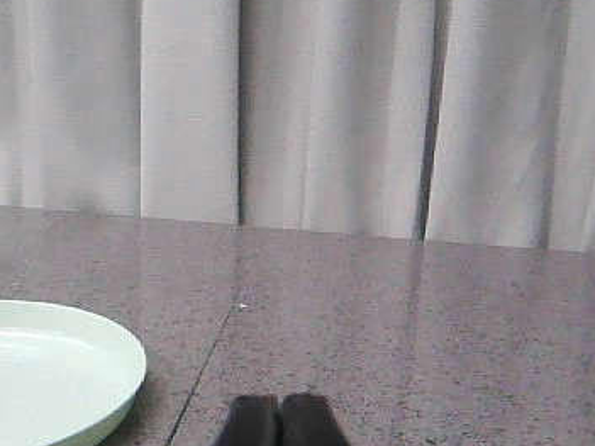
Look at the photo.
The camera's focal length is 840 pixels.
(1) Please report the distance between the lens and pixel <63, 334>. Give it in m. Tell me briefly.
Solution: Along the camera's viewing axis, pixel <63, 334> is 0.478 meters out.
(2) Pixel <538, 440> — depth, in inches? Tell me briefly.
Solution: Pixel <538, 440> appears at a camera distance of 16.0 inches.
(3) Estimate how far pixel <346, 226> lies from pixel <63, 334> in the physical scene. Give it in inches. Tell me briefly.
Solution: Measured in 3D, the distance from pixel <63, 334> to pixel <346, 226> is 13.4 inches.
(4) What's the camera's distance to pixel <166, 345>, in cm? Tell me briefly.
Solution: Pixel <166, 345> appears at a camera distance of 48.9 centimeters.
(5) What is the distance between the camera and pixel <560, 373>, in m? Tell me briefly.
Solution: The estimated depth of pixel <560, 373> from the camera is 0.484 meters.
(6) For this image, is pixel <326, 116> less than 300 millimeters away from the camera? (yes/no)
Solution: no
